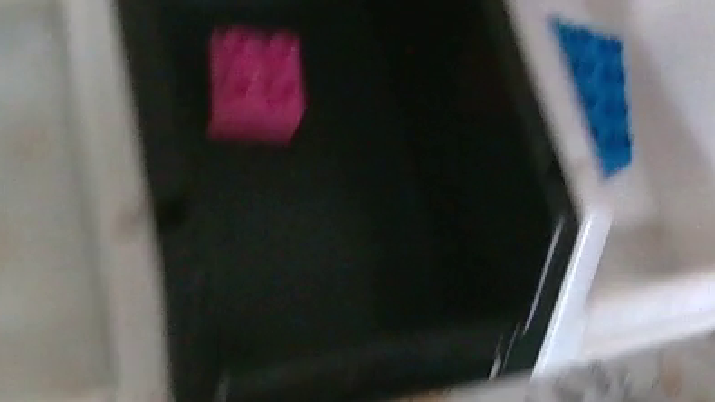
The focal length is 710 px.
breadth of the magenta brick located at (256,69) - 31 mm
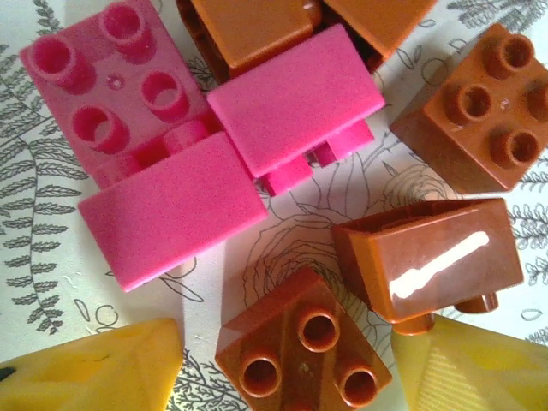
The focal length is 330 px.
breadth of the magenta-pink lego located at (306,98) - 31 mm
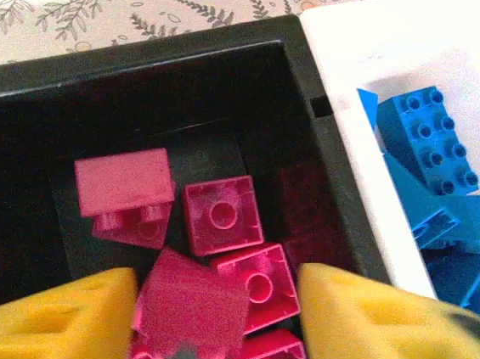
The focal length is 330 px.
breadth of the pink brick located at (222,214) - 32 mm
